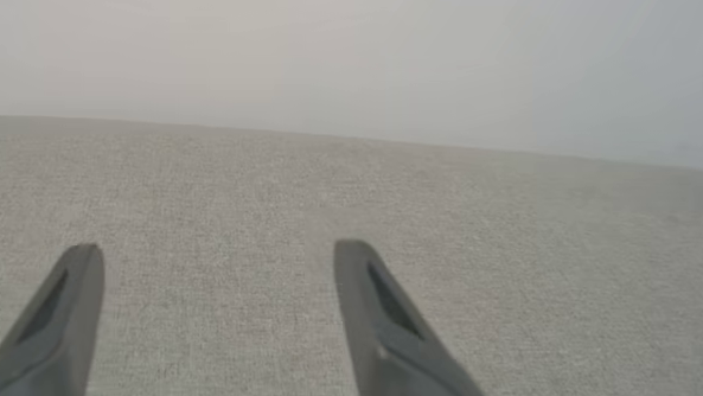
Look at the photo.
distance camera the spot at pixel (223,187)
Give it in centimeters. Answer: 40
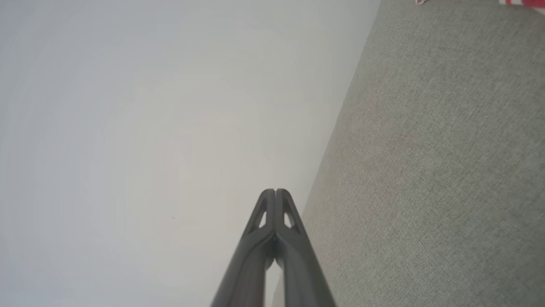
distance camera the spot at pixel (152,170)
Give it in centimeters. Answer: 58
